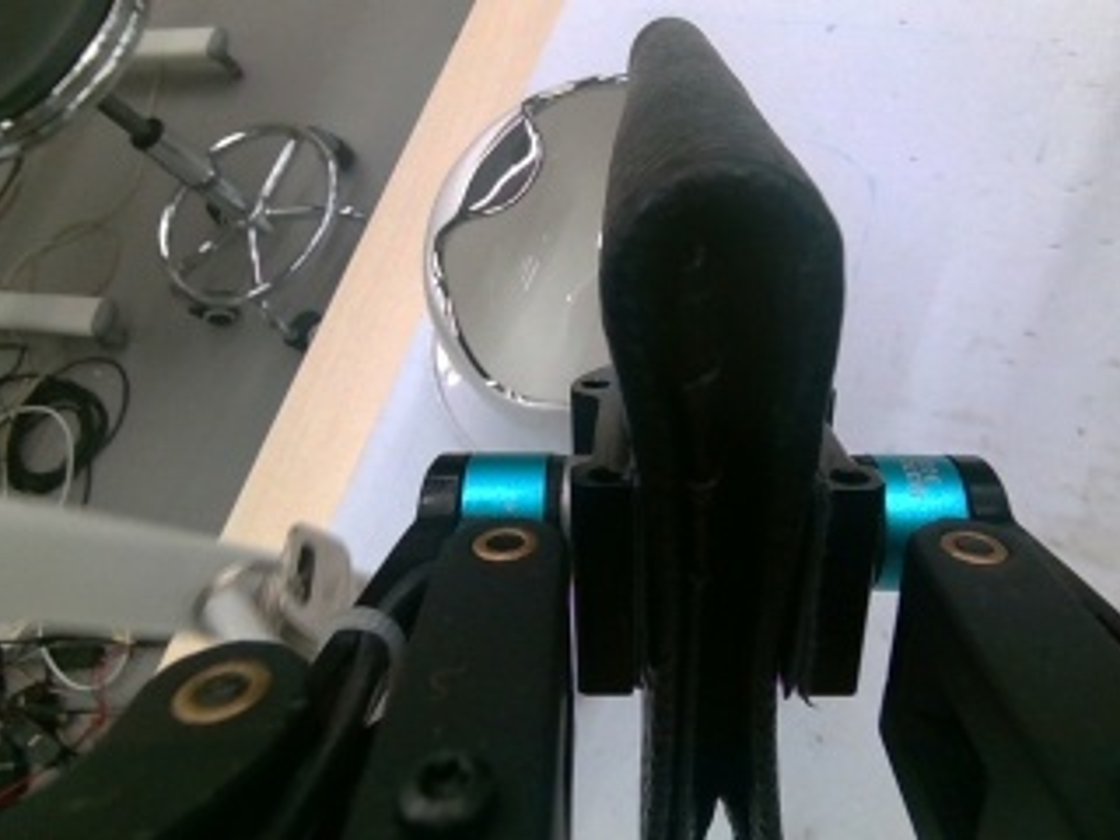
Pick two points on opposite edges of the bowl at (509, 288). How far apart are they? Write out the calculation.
Physical span ~ 10.7 cm
Edge pixels: (510, 400), (530, 100)
Apparent span = sqrt((530 - 510)**2 + (400 - 100)**2) = 301 px
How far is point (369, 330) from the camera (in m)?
0.411
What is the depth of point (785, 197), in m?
0.063
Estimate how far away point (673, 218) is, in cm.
6.4
